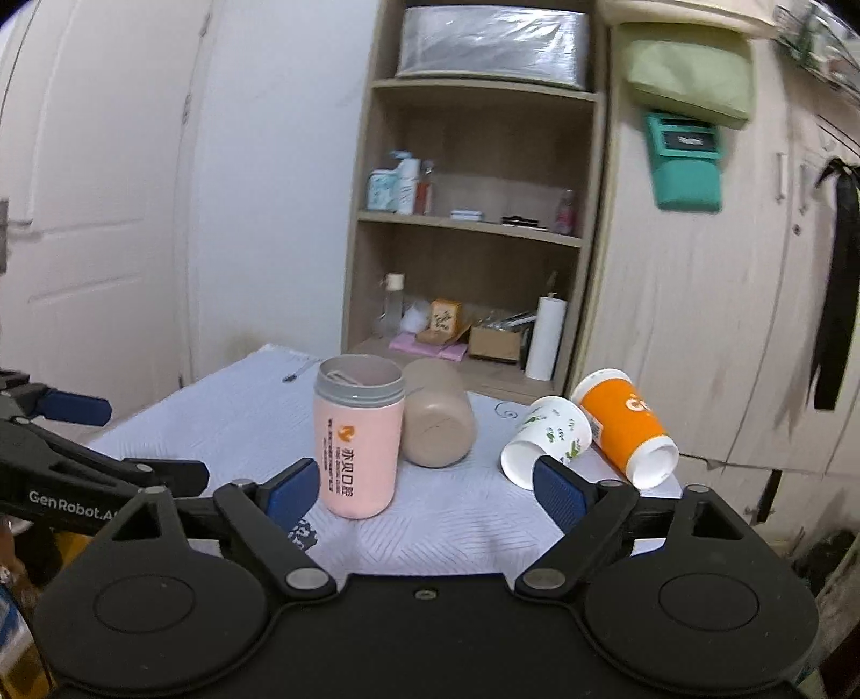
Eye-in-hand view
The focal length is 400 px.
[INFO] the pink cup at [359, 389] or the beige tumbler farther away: The beige tumbler.
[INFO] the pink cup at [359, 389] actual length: 12.0 cm.
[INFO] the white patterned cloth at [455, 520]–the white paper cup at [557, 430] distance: 12.3 cm.
